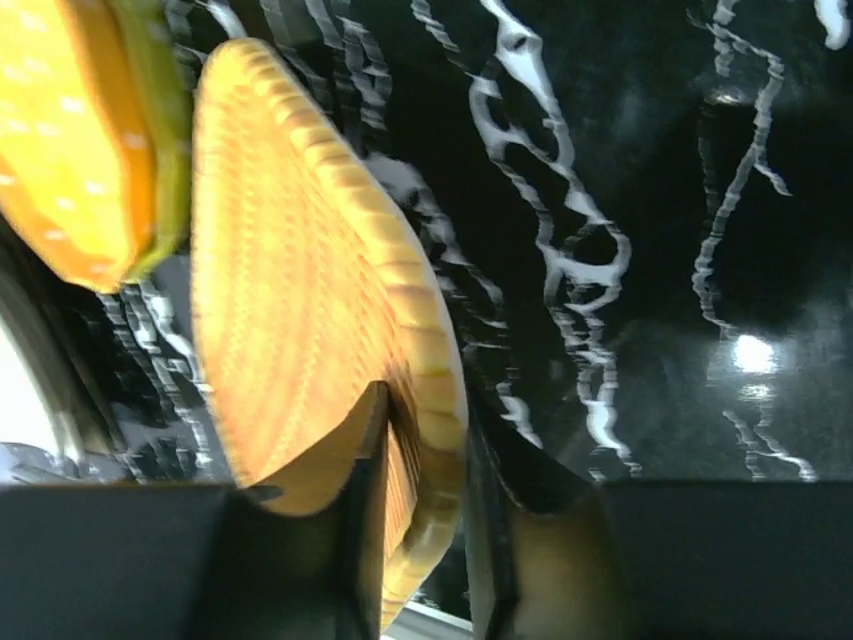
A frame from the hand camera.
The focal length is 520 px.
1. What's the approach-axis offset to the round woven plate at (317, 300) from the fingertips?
That'd be 5.2 cm.
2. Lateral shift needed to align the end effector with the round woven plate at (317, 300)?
For the round woven plate at (317, 300): 4.1 cm left.
